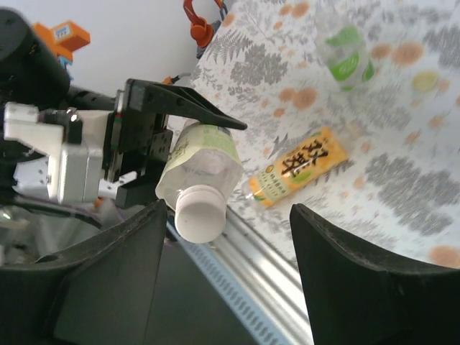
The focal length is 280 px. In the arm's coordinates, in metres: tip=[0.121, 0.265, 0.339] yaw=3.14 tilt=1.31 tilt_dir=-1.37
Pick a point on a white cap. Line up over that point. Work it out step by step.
White cap: at (202, 205)
Going straight down, the gripper lands at: (372, 253)
Error right in the picture ≈ -0.018 m
Error up in the picture ≈ 0.004 m
Picture right, in the arm's axes = (cos(yaw), sin(yaw)) = (cos(3.14), sin(3.14)) = (-1.000, 0.002)
Picture up, in the arm's axes = (-sin(yaw), cos(yaw)) = (-0.002, -1.000)
Move = error right * picture right + error up * picture up = -0.018 * (-1.000, 0.002) + 0.004 * (-0.002, -1.000) = (0.018, -0.004) m
Target = tip + move = (0.121, 0.265) + (0.018, -0.004) = (0.139, 0.261) m
Length of the move = sqrt(0.018^2 + (-0.004)^2) = 0.018 m
Lined up before moving (within 0.02 m)? 0.018 < 0.02, so yes
